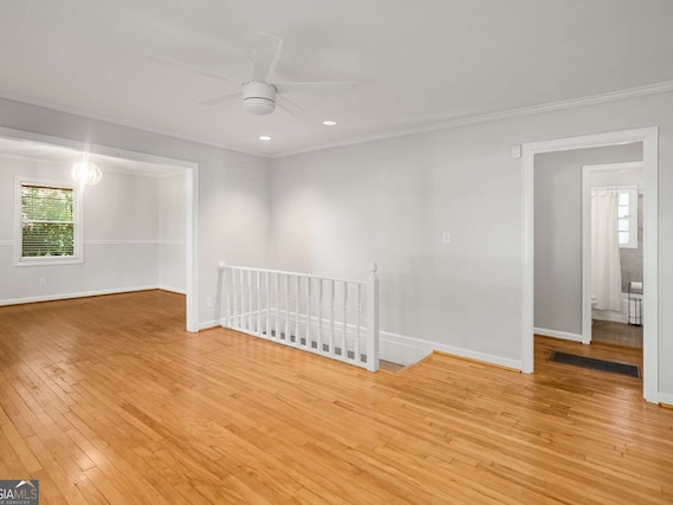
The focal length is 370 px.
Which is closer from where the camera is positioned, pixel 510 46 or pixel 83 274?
pixel 510 46

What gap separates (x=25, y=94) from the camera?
324 centimetres

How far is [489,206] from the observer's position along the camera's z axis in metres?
3.65

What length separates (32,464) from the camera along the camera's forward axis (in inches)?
81.5

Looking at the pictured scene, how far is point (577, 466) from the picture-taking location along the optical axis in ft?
6.71

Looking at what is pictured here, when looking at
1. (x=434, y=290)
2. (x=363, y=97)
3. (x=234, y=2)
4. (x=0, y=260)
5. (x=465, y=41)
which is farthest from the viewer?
(x=0, y=260)

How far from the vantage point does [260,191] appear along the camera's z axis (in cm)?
557

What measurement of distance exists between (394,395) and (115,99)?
3550 millimetres

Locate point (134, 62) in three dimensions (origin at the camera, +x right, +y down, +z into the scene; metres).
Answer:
(-1.42, -1.34, 2.60)

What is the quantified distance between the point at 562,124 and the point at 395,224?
189 cm

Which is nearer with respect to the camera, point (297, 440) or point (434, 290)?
point (297, 440)

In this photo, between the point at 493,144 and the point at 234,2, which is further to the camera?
the point at 493,144

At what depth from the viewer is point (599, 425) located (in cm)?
251

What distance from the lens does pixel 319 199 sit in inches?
200

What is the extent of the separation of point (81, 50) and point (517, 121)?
356cm

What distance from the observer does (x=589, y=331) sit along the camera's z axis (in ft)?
14.6

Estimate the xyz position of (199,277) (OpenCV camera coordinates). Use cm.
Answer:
(-178, 32, 478)

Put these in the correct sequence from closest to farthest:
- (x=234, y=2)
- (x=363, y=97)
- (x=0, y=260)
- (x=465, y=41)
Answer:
(x=234, y=2) < (x=465, y=41) < (x=363, y=97) < (x=0, y=260)

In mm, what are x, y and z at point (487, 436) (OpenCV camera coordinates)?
(976, 1189, 2349)

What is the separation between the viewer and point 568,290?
466cm

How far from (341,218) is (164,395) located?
2.87m

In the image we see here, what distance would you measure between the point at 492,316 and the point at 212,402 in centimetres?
270

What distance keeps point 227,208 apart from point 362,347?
2.64 metres
